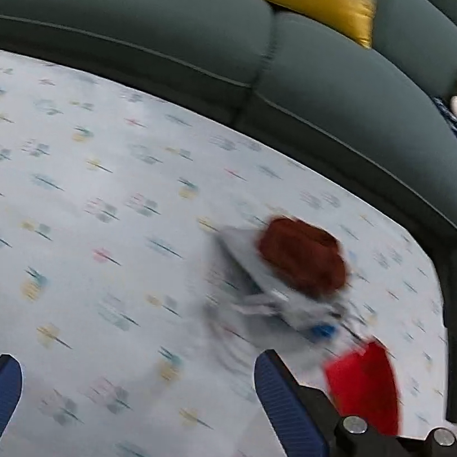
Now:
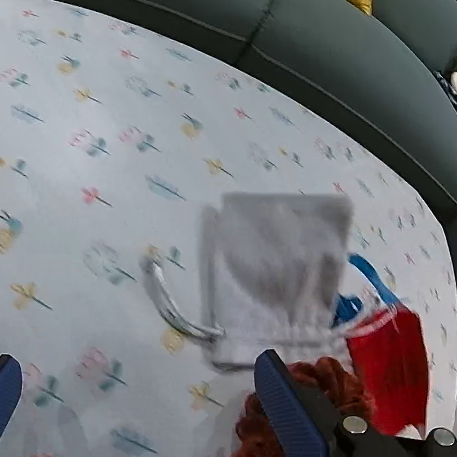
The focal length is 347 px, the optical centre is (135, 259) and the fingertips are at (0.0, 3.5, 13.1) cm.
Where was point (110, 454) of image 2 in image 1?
out of view
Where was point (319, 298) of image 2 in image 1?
[307, 337]
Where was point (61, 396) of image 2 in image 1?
[77, 416]
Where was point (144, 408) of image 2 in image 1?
[145, 427]
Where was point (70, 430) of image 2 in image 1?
[84, 443]
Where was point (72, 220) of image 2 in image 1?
[87, 276]
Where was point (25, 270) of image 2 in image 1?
[49, 316]
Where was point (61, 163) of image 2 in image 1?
[78, 227]
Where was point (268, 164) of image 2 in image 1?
[255, 219]
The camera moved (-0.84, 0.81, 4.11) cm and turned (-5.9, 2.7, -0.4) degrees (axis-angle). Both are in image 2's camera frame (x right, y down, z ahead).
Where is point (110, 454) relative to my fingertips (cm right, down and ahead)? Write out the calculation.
In image 1: out of view, so can't triangulate
Depth ≈ 13.9 cm
Right of the camera ≈ -1.1 cm
Down from the camera ≈ 8.8 cm
From the fingertips = (right, down, depth) − fingertips = (-1.1, 8.8, 13.9) − (0.0, 3.5, 13.1) = (-1.1, 5.3, 0.8) cm
If I closed now, would that point be between the fingertips? no
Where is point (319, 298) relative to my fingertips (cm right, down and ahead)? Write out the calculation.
In image 1: (307, 337)
Lens distortion: too large to triangulate
Depth ≈ 16.8 cm
Right of the camera ≈ 10.0 cm
Down from the camera ≈ 2.1 cm
From the fingertips = (right, down, depth) − fingertips = (10.0, 2.1, 16.8) − (0.0, 3.5, 13.1) = (10.0, -1.4, 3.7) cm
If I closed now, would that point be between the fingertips? no
